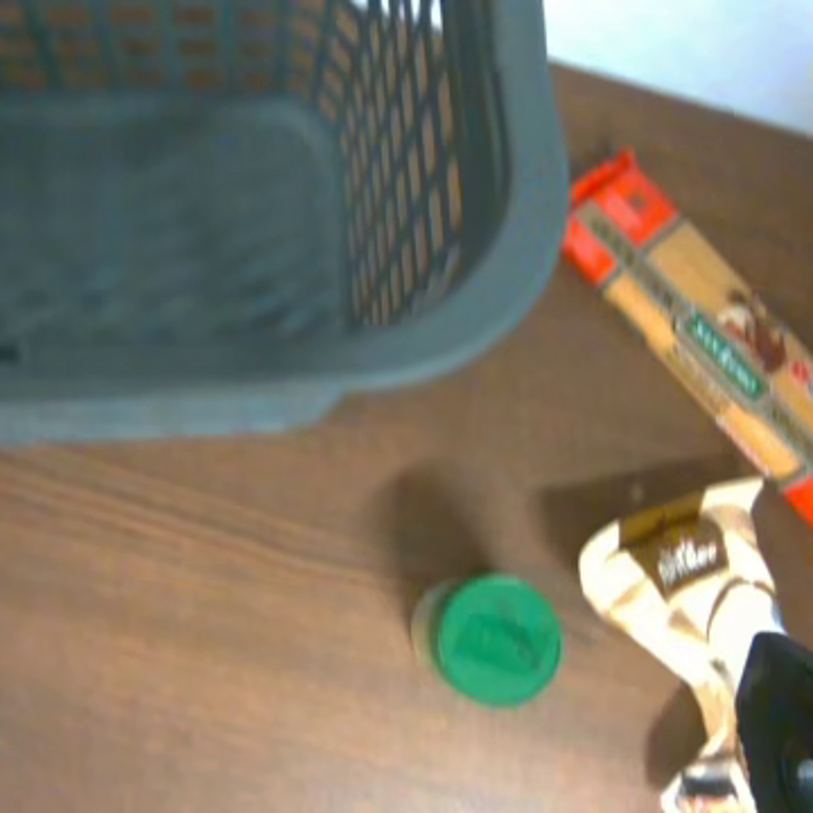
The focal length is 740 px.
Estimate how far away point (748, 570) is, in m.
0.467
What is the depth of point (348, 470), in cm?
47.5
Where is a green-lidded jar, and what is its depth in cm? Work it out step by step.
Location: (486, 622)
Opposite edges: (448, 680), (532, 589)
Size in pixels = √((532 − 448)² + (680 − 589)²) = 124 px
Actual size ≈ 6.4 cm
Distance = focal length × actual size / size in pixels = 740 × 6.4 / 124 = 38.2 cm
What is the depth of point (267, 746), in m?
0.431
